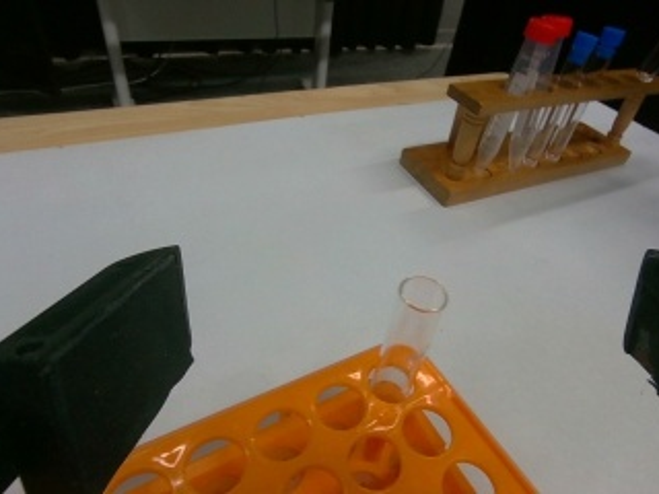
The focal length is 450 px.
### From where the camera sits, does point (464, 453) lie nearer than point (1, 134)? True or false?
true

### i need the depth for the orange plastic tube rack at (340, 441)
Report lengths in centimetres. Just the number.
15.1

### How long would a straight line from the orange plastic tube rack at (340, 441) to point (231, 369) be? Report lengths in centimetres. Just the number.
8.9

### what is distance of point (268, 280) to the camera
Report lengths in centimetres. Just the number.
26.8

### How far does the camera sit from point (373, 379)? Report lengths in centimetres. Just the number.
16.6

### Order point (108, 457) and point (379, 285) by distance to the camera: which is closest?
point (108, 457)

